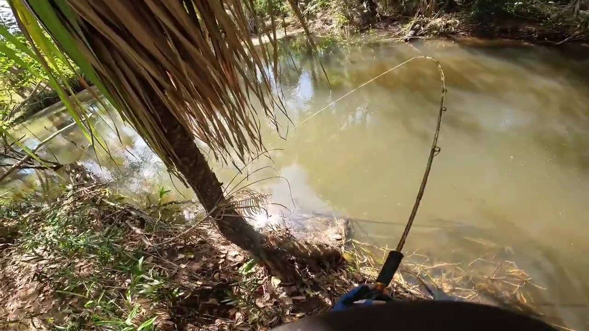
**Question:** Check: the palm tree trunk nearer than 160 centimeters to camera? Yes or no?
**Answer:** no

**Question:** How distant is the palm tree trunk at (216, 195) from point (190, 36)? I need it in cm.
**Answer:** about 94 centimeters

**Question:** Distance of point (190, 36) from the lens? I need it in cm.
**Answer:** about 143 centimeters

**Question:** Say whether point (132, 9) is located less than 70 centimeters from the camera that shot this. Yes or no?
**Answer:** no

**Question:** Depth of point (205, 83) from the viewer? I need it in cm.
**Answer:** about 155 centimeters

